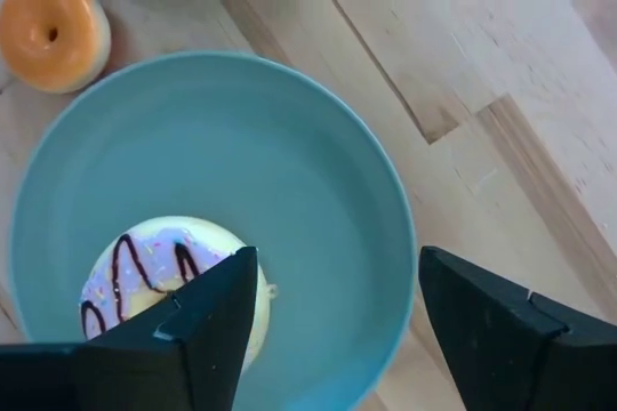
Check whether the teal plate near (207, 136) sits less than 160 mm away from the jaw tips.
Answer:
Yes.
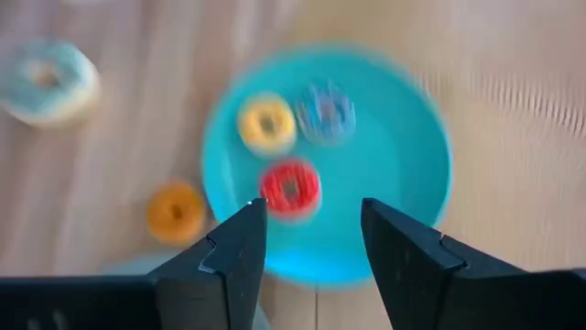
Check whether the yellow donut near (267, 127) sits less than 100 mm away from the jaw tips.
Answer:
No.
